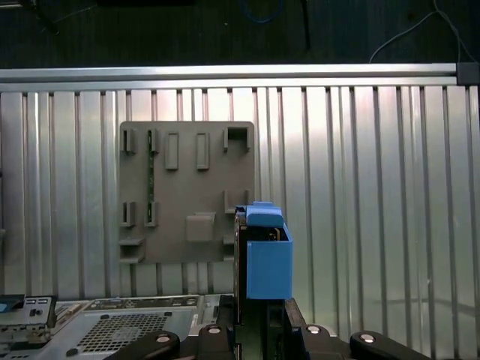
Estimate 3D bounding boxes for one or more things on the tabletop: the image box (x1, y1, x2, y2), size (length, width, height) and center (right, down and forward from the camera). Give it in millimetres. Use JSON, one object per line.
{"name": "gray plastic fixture board", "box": [119, 122, 255, 263], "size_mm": [213, 200, 144], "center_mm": [-77, 17, 390]}

